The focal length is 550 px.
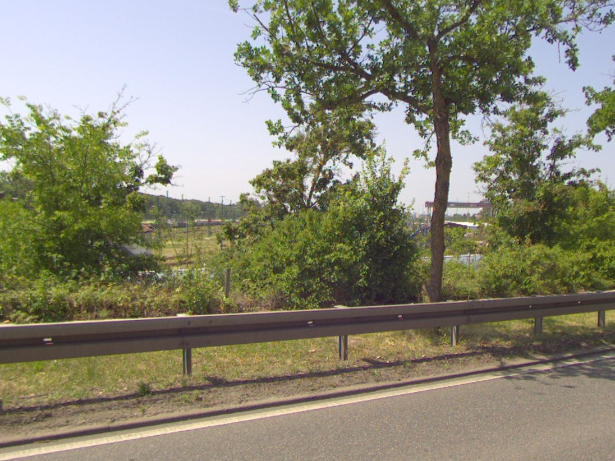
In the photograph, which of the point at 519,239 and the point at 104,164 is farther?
the point at 519,239

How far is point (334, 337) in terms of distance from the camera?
6944mm

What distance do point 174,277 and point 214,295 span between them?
5.52ft

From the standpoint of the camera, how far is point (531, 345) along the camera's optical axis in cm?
790

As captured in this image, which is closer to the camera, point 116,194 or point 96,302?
point 96,302

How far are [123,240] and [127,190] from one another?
1.43 metres

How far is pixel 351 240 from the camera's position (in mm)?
11515

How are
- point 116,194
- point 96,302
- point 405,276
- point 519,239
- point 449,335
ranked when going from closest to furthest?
point 449,335 → point 96,302 → point 116,194 → point 405,276 → point 519,239

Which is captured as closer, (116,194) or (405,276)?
(116,194)

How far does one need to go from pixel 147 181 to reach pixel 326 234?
189 inches

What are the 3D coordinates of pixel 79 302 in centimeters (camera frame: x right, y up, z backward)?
(-358, -108, -854)

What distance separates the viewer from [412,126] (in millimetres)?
10586

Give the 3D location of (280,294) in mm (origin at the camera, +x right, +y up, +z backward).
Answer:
(-517, -1185, -10566)

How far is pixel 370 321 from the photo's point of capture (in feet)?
21.2

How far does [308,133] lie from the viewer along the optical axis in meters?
18.0

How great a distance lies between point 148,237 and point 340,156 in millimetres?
10475

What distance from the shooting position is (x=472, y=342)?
773 cm

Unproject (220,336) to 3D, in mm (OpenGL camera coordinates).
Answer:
(-845, -993, -5333)

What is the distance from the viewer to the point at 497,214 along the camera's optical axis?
65.1ft

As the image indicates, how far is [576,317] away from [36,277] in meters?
9.88

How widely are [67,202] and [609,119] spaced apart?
14.4 m

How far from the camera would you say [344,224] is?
11.8 metres

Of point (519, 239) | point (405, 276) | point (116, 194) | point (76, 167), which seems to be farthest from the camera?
point (519, 239)
